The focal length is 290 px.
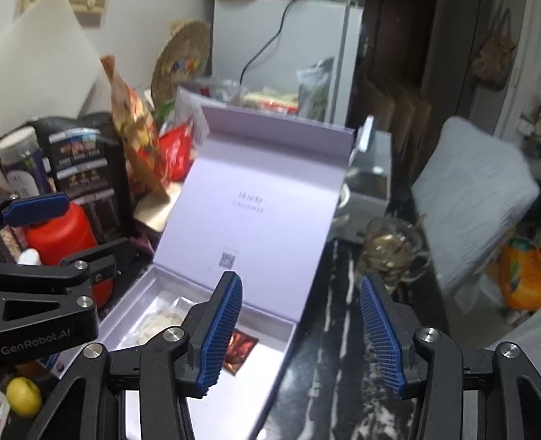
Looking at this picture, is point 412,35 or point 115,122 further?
point 412,35

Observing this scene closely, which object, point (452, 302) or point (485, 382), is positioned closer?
point (485, 382)

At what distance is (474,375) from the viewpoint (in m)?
0.062

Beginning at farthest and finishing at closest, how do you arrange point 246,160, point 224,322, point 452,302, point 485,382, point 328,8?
point 452,302 → point 328,8 → point 246,160 → point 224,322 → point 485,382

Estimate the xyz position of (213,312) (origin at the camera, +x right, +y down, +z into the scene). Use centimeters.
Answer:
(-2.1, 3.3, 9.6)

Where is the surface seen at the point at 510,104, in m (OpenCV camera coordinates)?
(1.446, -0.690, 1.176)

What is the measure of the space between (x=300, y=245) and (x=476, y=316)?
4.606ft

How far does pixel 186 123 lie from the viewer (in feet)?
1.784

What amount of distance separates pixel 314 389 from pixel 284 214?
23.0 cm

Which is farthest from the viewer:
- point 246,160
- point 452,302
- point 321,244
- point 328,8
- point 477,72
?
point 477,72

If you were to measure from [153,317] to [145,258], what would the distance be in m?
0.132

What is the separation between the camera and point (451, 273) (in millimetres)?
542

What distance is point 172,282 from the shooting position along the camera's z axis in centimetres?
38.8

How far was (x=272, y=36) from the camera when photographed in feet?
2.660

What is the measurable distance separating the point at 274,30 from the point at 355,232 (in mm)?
719

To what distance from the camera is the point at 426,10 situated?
2.451 m

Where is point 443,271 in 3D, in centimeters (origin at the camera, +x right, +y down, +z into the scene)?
(39.5, 12.5, 56.7)

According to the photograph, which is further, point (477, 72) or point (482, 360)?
point (477, 72)

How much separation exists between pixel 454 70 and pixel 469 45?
38.3cm

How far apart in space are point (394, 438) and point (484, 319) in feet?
4.417

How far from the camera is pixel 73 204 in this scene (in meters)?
0.335

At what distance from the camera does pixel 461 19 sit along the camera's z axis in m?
2.006

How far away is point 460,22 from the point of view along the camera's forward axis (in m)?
2.029
